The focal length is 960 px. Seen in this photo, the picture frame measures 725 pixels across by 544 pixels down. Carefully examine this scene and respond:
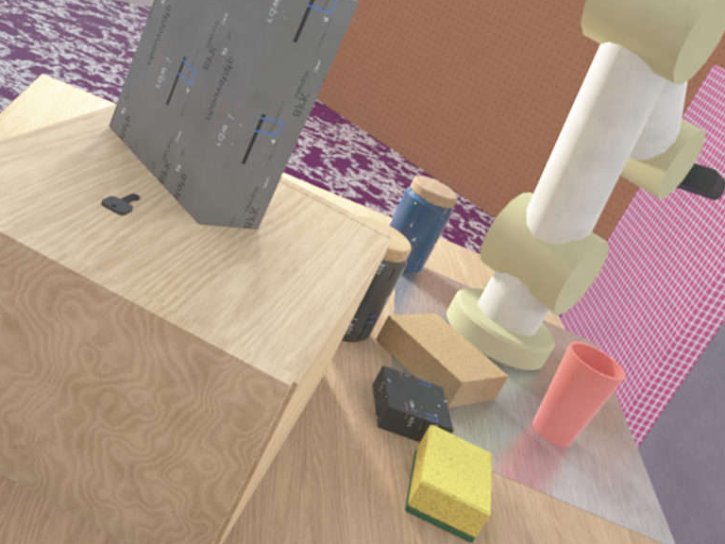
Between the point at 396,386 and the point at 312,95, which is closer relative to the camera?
the point at 312,95

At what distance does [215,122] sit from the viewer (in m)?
0.723

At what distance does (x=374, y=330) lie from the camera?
3.644 feet

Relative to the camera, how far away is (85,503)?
0.645 meters

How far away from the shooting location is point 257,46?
69.2cm

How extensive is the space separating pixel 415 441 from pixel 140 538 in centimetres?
35.1

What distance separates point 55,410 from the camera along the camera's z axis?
0.627 meters

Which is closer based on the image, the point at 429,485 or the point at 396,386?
the point at 429,485

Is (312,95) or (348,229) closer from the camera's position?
(312,95)

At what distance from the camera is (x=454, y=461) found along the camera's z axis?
2.818ft

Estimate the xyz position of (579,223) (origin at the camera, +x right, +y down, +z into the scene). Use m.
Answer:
(0.255, -0.057, 1.125)

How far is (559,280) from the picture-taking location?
113.0 centimetres

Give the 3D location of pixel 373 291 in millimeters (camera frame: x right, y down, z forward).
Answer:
(12, 21, 1022)

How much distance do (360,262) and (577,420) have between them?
0.367 metres

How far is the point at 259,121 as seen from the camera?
2.336 feet

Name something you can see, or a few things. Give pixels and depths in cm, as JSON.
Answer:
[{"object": "key", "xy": [120, 203], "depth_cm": 70.0}, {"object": "box", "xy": [442, 358], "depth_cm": 103.7}, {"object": "cup", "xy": [577, 393], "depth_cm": 102.4}]

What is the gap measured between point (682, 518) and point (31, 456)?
118.3 cm

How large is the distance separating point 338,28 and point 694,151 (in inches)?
30.54
